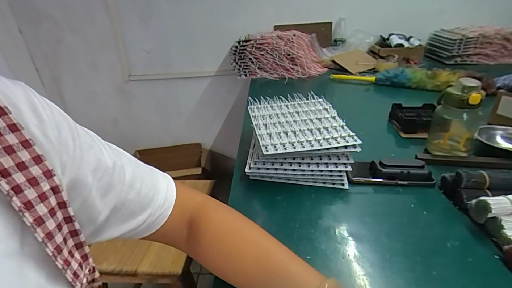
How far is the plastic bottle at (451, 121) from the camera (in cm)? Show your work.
Endpoints: (467, 77), (446, 156)
True size: about 18.2 cm
Apparent size = sqrt((467 - 446)^2 + (156 - 77)^2) = 82 px
Focal length: about 270 px
Depth = focal length * true size / apparent size = 270 * 18.2 / 82 = 59.9 cm
